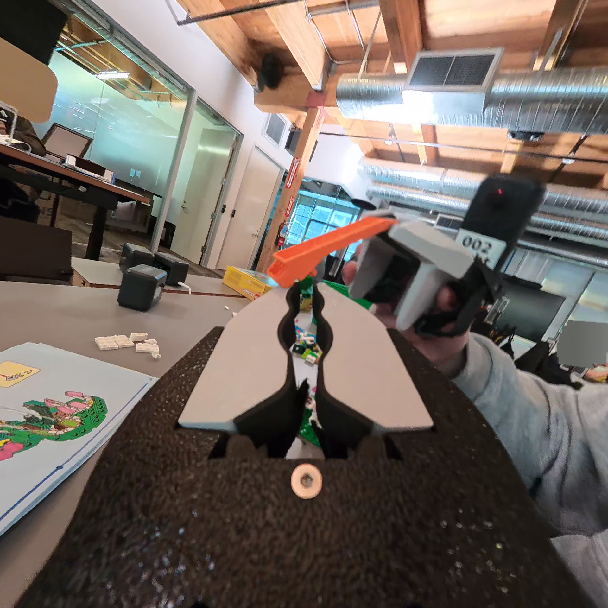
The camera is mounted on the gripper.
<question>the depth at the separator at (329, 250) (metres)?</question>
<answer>about 0.121 m</answer>
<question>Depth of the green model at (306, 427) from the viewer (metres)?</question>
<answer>about 0.275 m</answer>
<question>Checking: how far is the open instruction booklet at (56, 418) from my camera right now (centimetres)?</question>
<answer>about 18.6 cm</answer>
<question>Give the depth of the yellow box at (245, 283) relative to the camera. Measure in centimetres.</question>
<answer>about 76.0 cm</answer>
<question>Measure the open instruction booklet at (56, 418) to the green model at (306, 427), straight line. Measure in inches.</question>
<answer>about 8.3 in</answer>
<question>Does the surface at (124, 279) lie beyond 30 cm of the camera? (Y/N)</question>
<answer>Y</answer>
